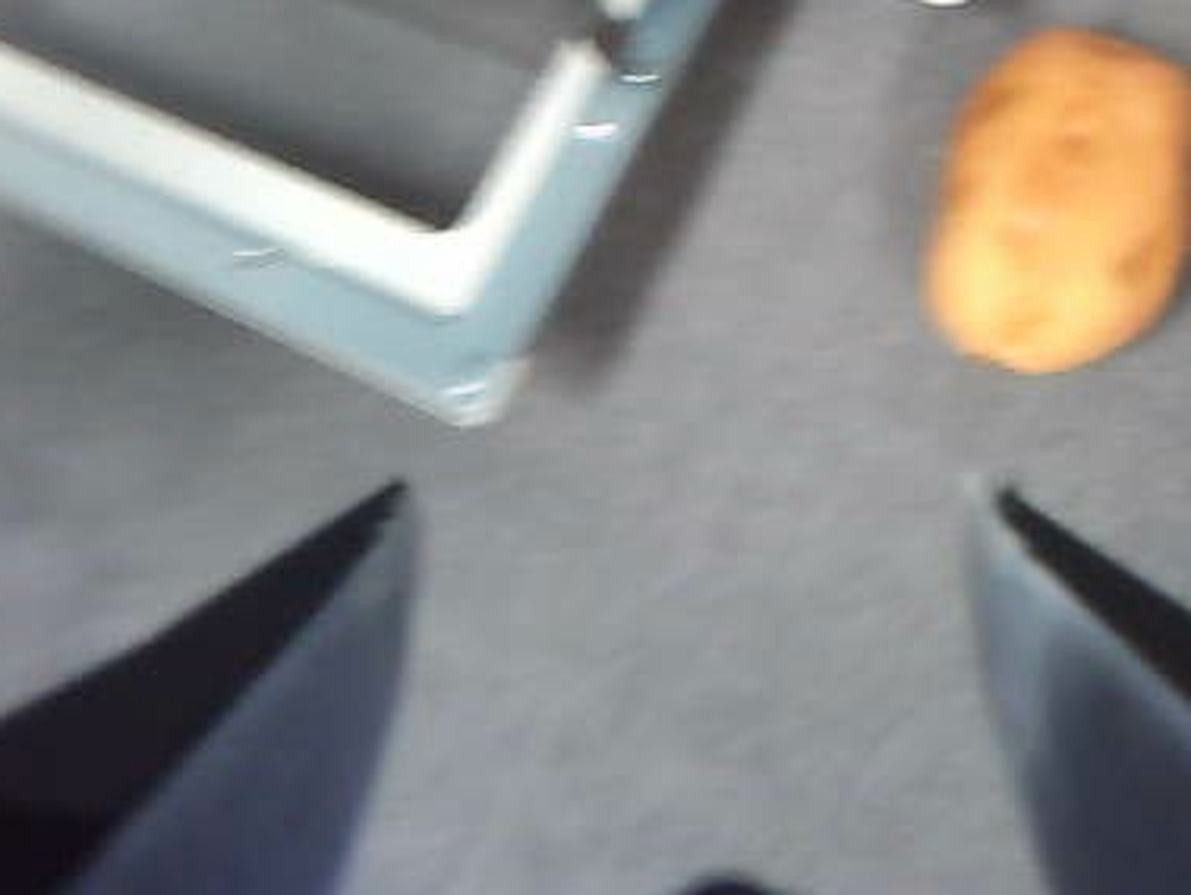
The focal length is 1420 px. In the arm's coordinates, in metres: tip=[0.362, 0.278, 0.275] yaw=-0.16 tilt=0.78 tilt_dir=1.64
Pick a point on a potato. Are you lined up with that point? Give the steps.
Potato: at (1069, 212)
Going straight down, the gripper lands at: (912, 703)
Offset right in the picture ≈ 0.046 m
Offset up in the picture ≈ 0.107 m
Picture right, in the arm's axes = (cos(yaw), sin(yaw)) = (cos(-0.16), sin(-0.16)) = (0.987, -0.159)
Picture up, in the arm's axes = (-sin(yaw), cos(yaw)) = (0.159, 0.987)
Move = offset right × picture right + offset up × picture up = 0.046 × (0.987, -0.159) + 0.107 × (0.159, 0.987) = (0.062, 0.098) m
Goal = tip + move = (0.362, 0.278) + (0.062, 0.098) = (0.424, 0.376) m
Length of the move = √(0.062² + 0.098²) = 0.116 m
Lined up (within 0.02 m)? 0.116 ≥ 0.02, so no
